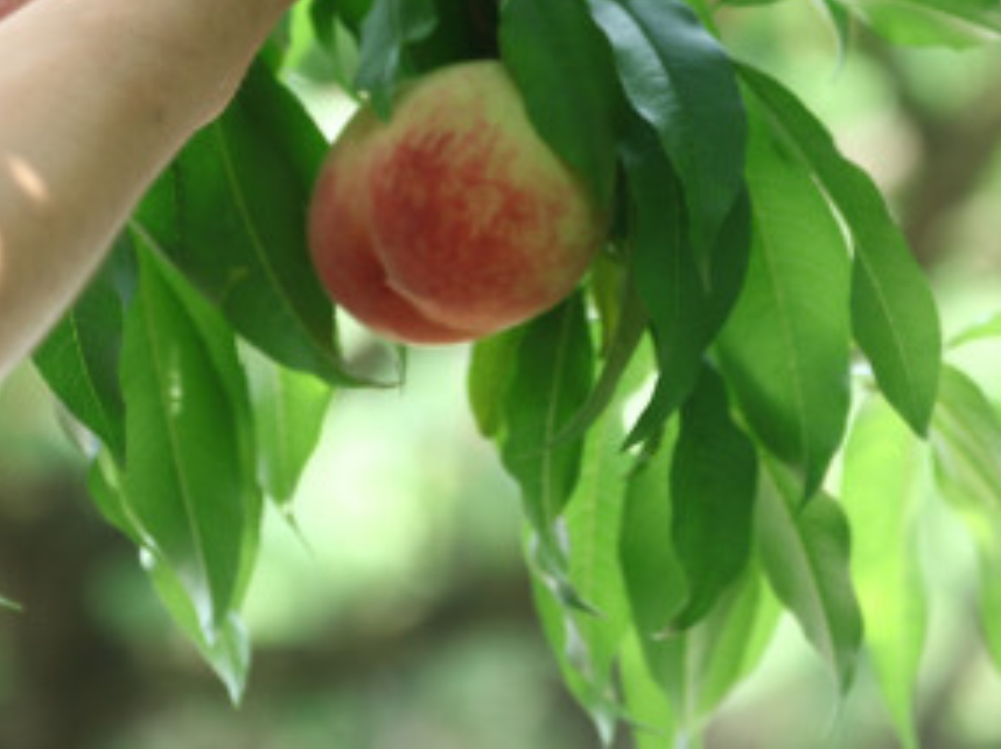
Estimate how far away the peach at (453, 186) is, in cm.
147.1
